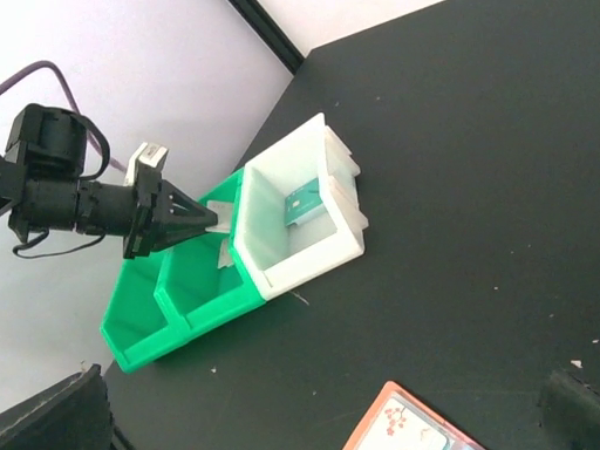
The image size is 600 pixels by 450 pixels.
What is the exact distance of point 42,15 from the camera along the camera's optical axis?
66.4cm

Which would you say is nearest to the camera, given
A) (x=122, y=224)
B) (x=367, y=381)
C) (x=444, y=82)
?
(x=367, y=381)

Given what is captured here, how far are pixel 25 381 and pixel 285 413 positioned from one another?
0.48 metres

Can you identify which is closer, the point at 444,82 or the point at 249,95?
the point at 444,82

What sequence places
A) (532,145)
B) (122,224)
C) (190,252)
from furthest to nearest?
(190,252) > (122,224) > (532,145)

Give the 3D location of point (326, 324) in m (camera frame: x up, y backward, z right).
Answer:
(-0.095, -0.437, 0.025)

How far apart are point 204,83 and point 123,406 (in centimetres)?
54.2

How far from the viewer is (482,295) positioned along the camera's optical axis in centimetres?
34.6

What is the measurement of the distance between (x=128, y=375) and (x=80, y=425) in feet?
2.00

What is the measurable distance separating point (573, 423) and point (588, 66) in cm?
43.3

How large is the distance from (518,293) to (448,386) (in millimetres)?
84

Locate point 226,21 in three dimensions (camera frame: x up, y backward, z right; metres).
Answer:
(0.371, -0.846, -0.133)

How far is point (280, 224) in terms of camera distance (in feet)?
1.82

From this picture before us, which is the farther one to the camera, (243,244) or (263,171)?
(263,171)

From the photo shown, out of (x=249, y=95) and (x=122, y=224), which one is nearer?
(x=122, y=224)

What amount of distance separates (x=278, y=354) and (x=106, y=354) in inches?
16.37

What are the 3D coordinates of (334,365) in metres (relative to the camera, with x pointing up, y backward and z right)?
(-0.124, -0.401, 0.031)

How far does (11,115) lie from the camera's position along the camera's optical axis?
0.65 meters

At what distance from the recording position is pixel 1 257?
2.123 ft

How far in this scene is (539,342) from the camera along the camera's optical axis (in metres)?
0.30

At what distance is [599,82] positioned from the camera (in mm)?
391

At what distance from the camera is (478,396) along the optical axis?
0.995 feet

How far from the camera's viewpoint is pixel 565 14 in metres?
0.47
